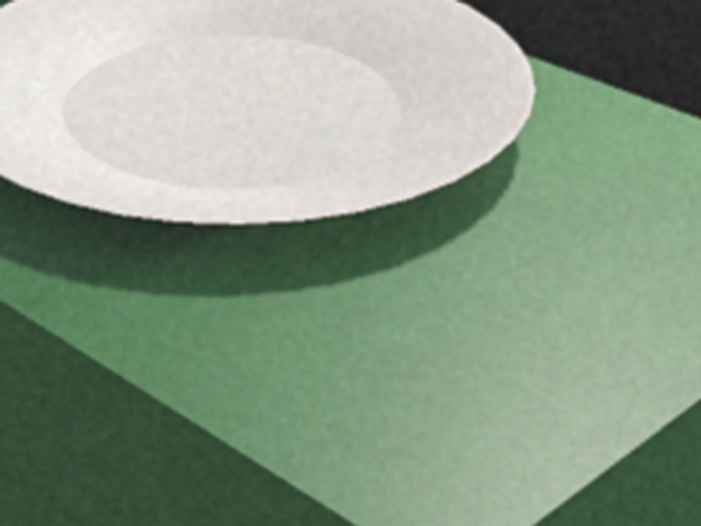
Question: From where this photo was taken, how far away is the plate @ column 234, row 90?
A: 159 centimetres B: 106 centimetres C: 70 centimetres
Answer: C

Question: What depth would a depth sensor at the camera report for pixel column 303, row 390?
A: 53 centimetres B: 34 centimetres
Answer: A

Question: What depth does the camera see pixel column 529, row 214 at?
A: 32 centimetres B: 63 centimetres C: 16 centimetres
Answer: B

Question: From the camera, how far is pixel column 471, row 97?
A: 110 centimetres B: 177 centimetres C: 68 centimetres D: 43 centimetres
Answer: C

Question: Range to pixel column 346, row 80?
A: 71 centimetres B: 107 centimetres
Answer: A

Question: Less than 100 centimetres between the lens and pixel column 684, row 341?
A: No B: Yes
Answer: B

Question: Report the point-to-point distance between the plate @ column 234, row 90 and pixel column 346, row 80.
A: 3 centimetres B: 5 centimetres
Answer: B

